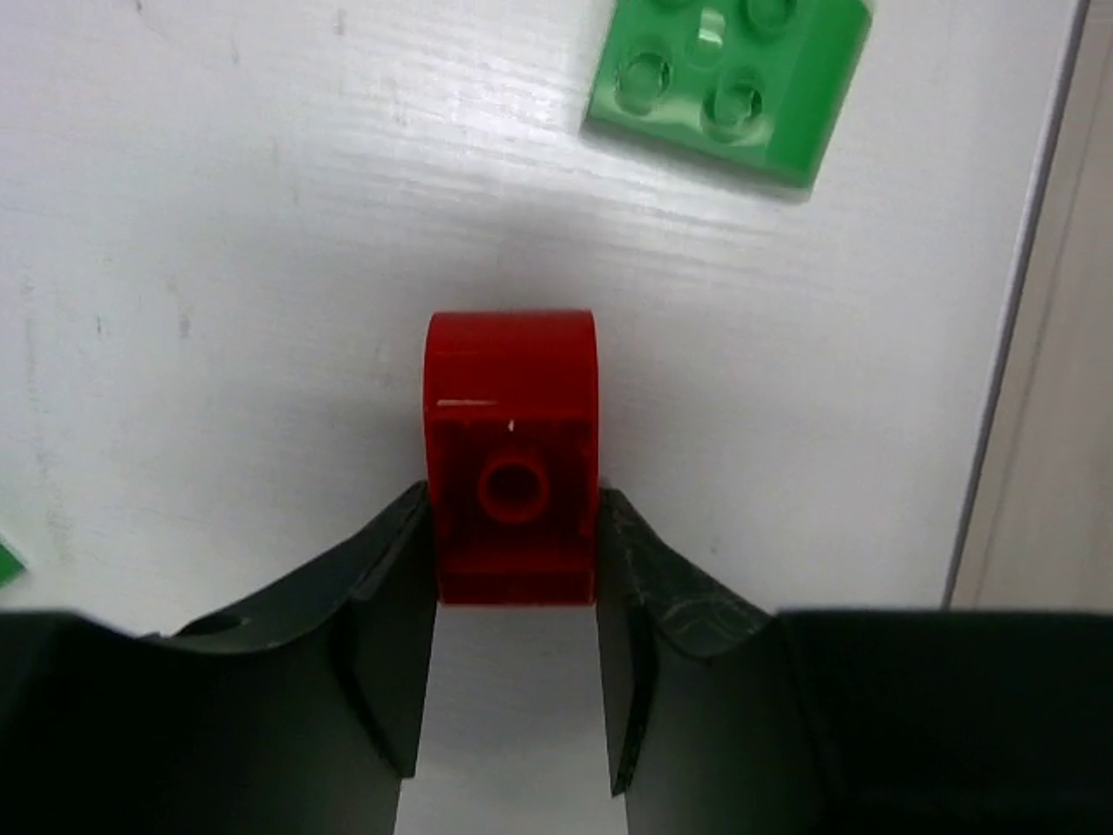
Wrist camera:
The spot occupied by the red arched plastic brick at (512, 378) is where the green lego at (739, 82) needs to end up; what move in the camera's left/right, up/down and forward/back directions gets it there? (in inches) left 1.5 / down 1.9 / forward 0.3
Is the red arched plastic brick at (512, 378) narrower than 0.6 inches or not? Nope.
